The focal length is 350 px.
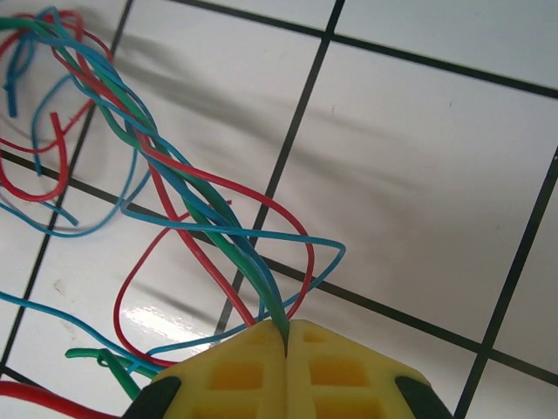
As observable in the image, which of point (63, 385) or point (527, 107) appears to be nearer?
point (527, 107)

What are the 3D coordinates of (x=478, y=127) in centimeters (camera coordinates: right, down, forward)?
(7.8, -3.4, 13.3)

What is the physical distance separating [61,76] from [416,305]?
0.653ft

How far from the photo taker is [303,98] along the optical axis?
0.148m

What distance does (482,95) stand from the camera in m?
0.133

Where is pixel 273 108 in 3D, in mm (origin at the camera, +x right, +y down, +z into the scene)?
(-2, -45, 150)

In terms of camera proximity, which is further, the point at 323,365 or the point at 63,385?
the point at 63,385

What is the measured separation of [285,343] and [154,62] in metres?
0.146

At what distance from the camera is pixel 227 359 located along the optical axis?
71 mm

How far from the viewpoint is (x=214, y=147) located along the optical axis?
6.08 inches

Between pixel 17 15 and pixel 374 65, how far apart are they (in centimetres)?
18.5

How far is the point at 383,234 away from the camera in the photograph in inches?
5.45

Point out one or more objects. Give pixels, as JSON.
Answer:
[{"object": "cables", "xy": [247, 260]}]

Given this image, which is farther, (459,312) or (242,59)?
(242,59)

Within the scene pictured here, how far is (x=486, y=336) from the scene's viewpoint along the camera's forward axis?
5.09 inches

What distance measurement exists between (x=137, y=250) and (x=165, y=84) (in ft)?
0.258

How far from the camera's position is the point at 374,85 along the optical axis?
0.142m

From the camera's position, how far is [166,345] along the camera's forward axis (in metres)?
0.155
